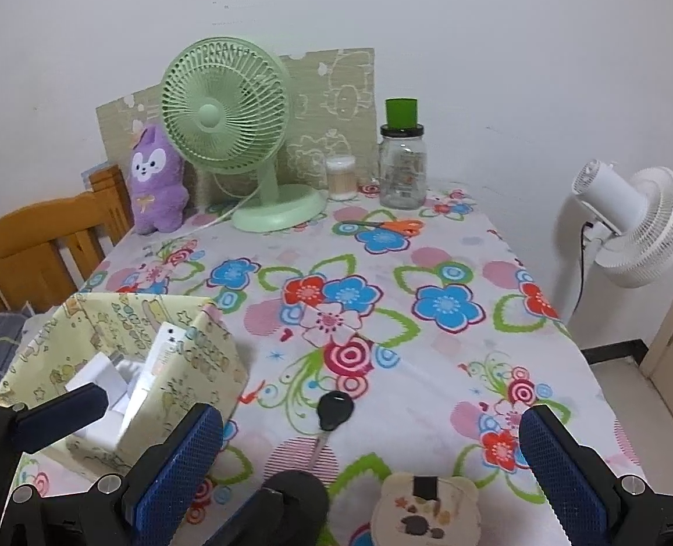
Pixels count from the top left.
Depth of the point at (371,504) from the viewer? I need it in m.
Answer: Approx. 0.212 m.
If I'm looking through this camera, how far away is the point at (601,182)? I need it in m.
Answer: Approx. 0.528 m.
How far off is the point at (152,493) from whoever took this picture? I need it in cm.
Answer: Approx. 6.4 cm.
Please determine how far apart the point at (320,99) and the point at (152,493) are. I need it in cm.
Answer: Approx. 68.6 cm.
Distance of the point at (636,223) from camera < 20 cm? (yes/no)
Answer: No.
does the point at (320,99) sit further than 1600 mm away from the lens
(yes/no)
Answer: No.
